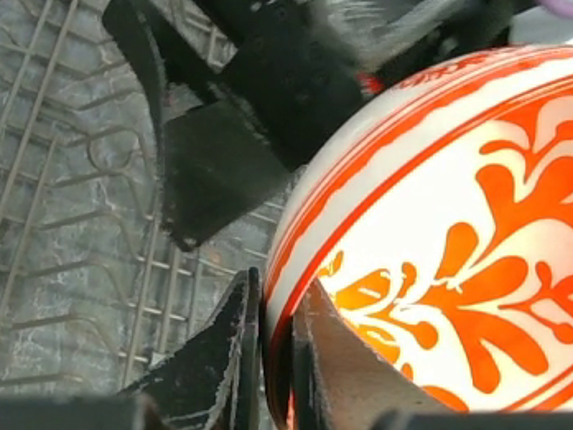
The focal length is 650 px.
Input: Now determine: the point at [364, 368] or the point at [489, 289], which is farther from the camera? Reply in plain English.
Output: I think the point at [489, 289].
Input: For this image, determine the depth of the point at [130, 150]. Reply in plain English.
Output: Roughly 41.1 cm from the viewpoint.
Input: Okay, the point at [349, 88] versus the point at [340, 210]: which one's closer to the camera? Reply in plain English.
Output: The point at [340, 210] is the nearer one.
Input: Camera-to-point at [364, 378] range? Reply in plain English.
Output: I'd say 8.5 cm.
